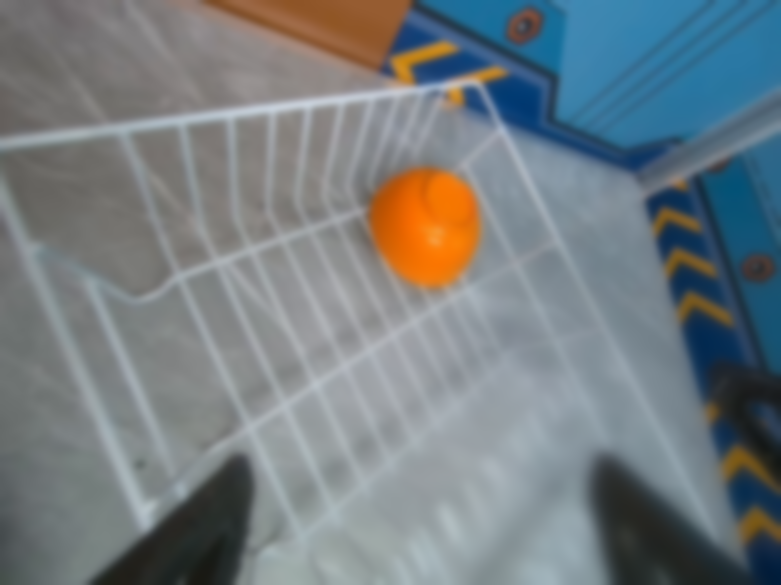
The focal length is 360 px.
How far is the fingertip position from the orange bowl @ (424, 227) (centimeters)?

23.7 cm

